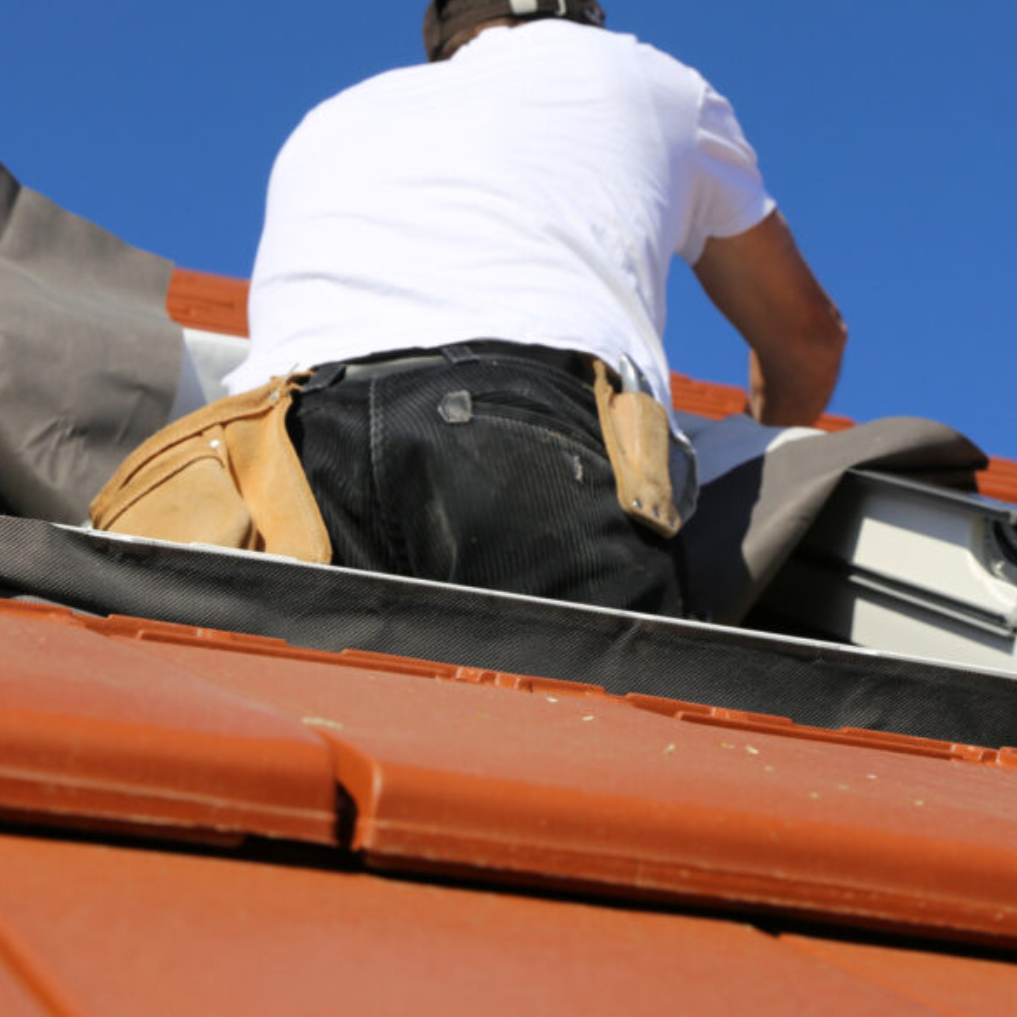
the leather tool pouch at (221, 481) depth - 210.3 centimetres
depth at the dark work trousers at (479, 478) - 207.2 centimetres
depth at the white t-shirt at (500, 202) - 229.9 centimetres
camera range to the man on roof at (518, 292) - 222.7 centimetres
